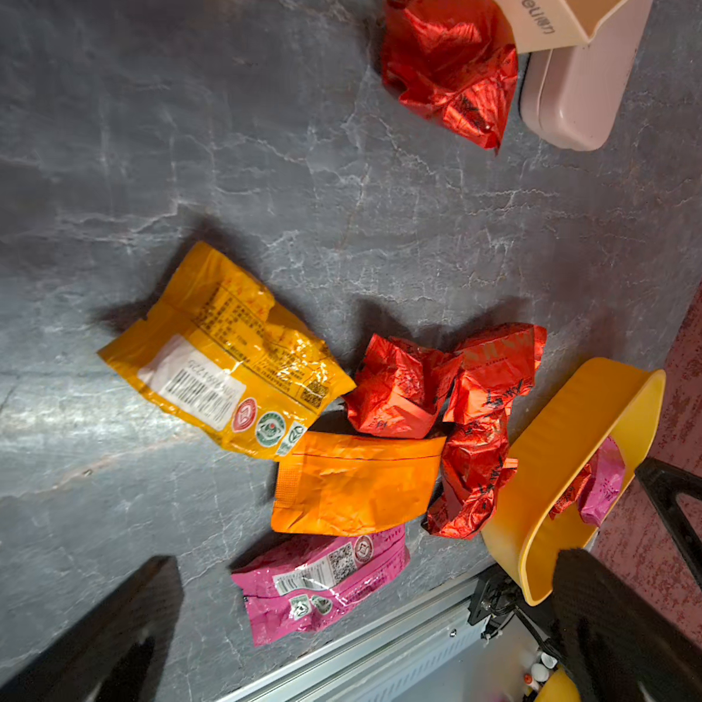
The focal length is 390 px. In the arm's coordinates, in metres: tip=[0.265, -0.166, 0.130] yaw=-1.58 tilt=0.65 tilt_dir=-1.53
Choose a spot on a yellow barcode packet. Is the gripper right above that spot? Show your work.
Yellow barcode packet: pixel (218, 357)
Spot straight below the gripper: (236, 403)
Gap right in the picture ~ -0.004 m
Gap up in the picture ~ 0.022 m
Picture right, in the arm's axes = (cos(yaw), sin(yaw)) = (cos(-1.58), sin(-1.58)) = (-0.009, -1.000)
Picture up, in the arm's axes = (-sin(yaw), cos(yaw)) = (1.000, -0.009)
Move = gap right * picture right + gap up * picture up = -0.004 * (-0.009, -1.000) + 0.022 * (1.000, -0.009) = (0.022, 0.004) m
Target = tip + move = (0.265, -0.166) + (0.022, 0.004) = (0.287, -0.162) m
Length of the move = sqrt(0.022**2 + 0.004**2) = 0.022 m
Lined up (within 0.02 m)? 0.022 >= 0.02, so no
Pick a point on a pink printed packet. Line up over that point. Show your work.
Pink printed packet: pixel (312, 578)
Spot straight below the gripper: (236, 403)
Gap right in the picture ~ 0.027 m
Gap up in the picture ~ -0.123 m
Picture right, in the arm's axes = (cos(yaw), sin(yaw)) = (cos(-1.58), sin(-1.58)) = (-0.009, -1.000)
Picture up, in the arm's axes = (-sin(yaw), cos(yaw)) = (1.000, -0.009)
Move = gap right * picture right + gap up * picture up = 0.027 * (-0.009, -1.000) + (-0.123) * (1.000, -0.009) = (-0.123, -0.026) m
Target = tip + move = (0.265, -0.166) + (-0.123, -0.026) = (0.142, -0.192) m
Length of the move = sqrt((-0.123)**2 + (-0.026)**2) = 0.126 m
Lined up before moving (within 0.02 m)? 0.126 >= 0.02, so no
